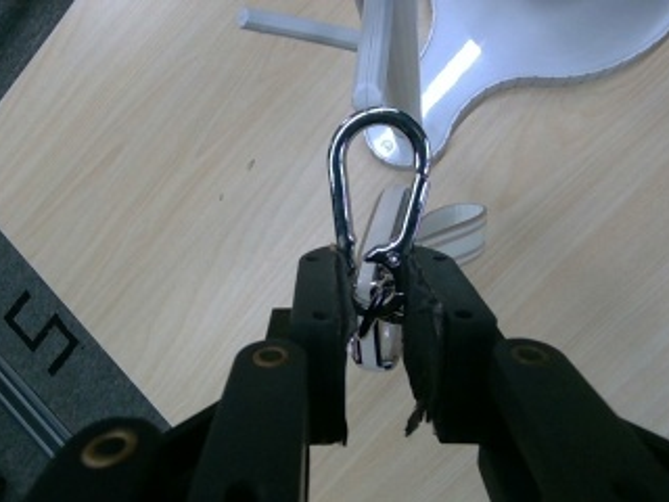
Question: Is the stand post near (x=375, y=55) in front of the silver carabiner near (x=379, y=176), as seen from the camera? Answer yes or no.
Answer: yes

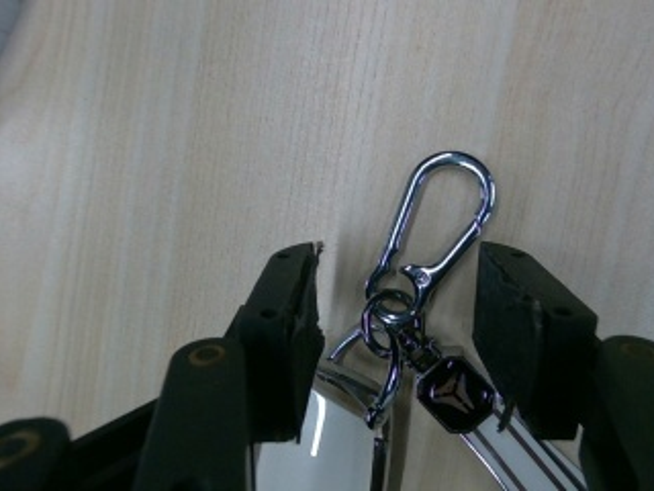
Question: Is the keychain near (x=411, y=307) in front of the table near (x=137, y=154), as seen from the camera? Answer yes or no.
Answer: yes

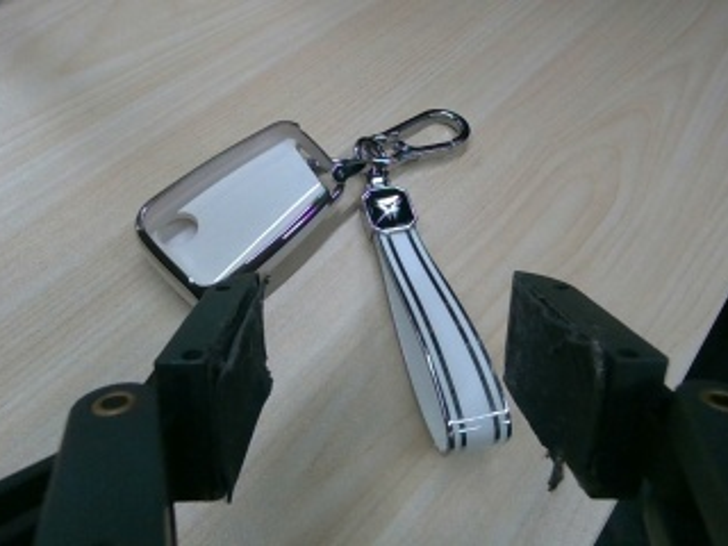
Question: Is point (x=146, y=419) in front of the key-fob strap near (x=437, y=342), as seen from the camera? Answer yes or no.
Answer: yes

